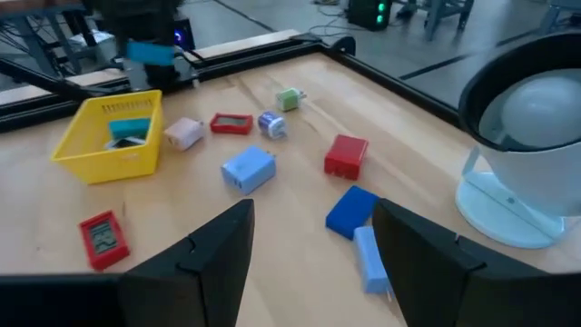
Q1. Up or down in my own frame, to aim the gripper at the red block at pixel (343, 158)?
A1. Down

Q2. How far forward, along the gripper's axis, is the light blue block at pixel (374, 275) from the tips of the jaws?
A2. 10.8 cm

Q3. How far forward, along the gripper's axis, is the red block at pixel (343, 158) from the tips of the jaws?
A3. 25.6 cm

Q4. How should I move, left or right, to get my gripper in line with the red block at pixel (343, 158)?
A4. Right

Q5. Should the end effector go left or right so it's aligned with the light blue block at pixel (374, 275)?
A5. Right

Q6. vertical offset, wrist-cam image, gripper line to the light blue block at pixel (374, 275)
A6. 12.7 cm down

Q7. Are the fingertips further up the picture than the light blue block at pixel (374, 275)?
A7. Yes

